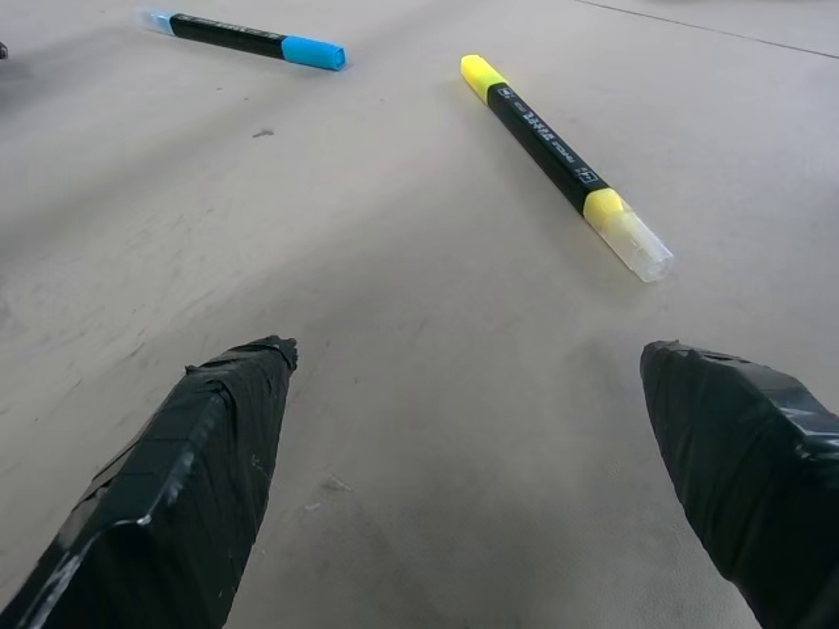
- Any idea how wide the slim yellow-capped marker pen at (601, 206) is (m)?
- Close to 0.011 metres.
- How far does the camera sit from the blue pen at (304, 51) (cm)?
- Approximately 23.6 centimetres.
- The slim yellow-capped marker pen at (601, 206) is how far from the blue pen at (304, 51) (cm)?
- About 16.1 centimetres.
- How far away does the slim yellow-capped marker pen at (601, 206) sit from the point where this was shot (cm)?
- Around 15.5 centimetres.
